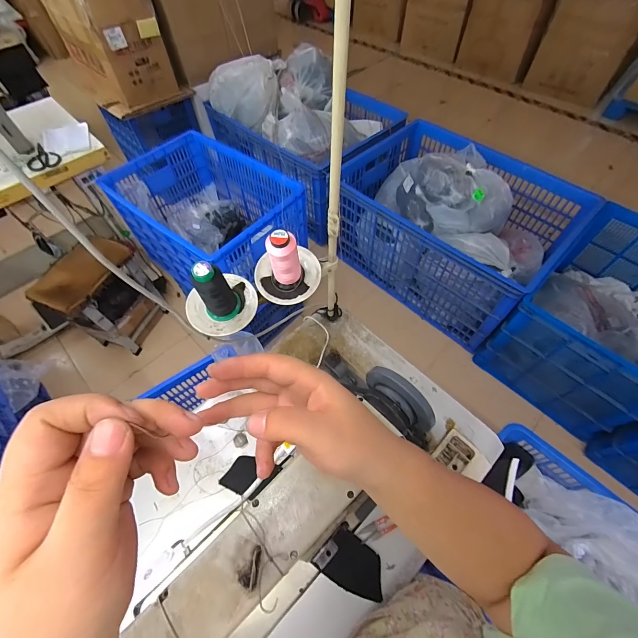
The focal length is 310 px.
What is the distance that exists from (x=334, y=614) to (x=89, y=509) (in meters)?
0.57

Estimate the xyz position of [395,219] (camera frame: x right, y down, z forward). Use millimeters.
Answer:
(336, -433, 1363)

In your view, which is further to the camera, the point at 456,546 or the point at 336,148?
the point at 336,148

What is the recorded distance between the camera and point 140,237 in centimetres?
136.0

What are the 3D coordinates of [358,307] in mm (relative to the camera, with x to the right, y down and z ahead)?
(245, -74, 1922)

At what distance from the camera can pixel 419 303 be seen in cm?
160.9

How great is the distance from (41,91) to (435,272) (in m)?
2.58

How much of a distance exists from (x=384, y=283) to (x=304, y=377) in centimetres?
155.6

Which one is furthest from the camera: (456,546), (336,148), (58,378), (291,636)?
(58,378)

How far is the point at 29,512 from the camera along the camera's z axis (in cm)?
12.9

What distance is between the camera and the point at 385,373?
1.697ft

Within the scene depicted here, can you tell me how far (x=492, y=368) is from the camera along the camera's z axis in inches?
58.05

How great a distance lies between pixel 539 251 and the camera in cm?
155.9

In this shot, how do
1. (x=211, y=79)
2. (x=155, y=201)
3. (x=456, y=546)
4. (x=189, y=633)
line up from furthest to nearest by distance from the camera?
(x=211, y=79)
(x=155, y=201)
(x=189, y=633)
(x=456, y=546)

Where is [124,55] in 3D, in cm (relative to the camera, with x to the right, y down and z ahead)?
(-93.2, -126.7, 155.4)

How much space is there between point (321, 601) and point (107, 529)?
21.67 inches

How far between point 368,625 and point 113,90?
7.607ft

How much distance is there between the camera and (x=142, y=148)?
189.8cm

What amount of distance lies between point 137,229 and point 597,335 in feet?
6.54

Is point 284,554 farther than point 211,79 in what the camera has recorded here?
No

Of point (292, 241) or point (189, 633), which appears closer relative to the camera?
point (189, 633)

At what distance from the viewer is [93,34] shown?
57.24 inches

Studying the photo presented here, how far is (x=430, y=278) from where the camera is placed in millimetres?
1438
